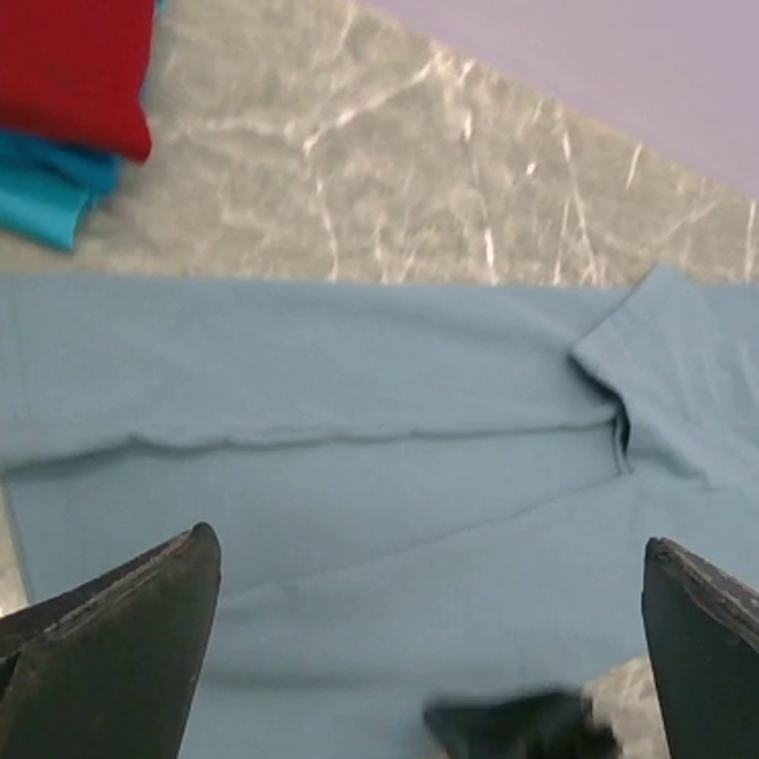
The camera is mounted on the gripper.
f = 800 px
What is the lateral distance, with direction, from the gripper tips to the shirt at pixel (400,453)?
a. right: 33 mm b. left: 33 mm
b
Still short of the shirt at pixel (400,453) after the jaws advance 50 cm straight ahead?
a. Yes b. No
b
